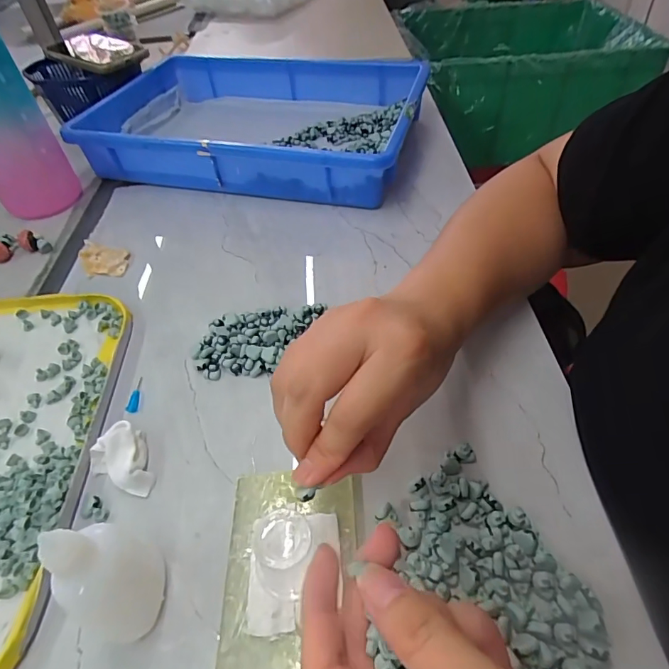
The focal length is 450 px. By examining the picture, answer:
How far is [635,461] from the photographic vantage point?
48.0 centimetres

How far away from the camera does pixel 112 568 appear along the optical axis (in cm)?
19.7

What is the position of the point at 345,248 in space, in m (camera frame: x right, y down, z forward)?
(0.010, -0.080, 0.411)

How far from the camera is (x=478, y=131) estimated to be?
88.7 cm

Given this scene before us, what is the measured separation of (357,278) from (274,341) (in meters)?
0.102

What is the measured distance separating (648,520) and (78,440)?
0.538 metres

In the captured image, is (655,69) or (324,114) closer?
(324,114)

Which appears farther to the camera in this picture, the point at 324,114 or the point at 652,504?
the point at 324,114

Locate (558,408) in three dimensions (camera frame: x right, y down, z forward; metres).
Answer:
(0.146, 0.048, 0.291)

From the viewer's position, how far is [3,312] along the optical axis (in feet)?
1.241

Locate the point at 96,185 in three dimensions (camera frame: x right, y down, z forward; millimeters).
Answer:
(-276, -174, 520)

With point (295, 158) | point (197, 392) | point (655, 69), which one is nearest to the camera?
point (197, 392)

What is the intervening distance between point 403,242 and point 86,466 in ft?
1.000

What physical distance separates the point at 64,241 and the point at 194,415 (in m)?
0.271

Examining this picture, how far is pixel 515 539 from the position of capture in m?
0.240

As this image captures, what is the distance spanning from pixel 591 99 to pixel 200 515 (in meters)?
1.052

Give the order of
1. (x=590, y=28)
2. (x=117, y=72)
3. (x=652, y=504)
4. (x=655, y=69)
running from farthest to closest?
(x=590, y=28) → (x=655, y=69) → (x=117, y=72) → (x=652, y=504)

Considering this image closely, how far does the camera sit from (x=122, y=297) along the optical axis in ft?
1.264

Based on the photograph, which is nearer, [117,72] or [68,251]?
[68,251]

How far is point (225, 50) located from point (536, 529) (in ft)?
3.368

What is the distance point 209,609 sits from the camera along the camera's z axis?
0.760ft

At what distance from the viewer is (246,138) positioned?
0.651m

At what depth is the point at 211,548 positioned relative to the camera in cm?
25.0
